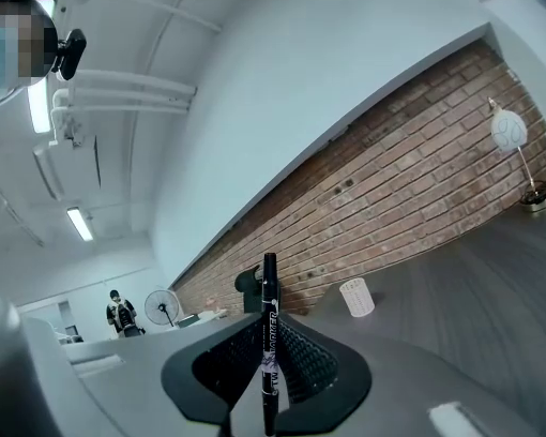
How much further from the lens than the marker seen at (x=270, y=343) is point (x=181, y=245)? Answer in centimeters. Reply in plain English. Point (x=181, y=245) is 190.9 cm farther back.
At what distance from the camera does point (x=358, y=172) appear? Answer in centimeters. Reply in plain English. 71.4 cm from the camera.
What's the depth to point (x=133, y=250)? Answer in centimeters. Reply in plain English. I'd say 323.8 cm.
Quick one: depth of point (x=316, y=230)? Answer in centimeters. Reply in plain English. I'd estimate 89.2 cm.
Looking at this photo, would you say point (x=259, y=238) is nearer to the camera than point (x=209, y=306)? yep
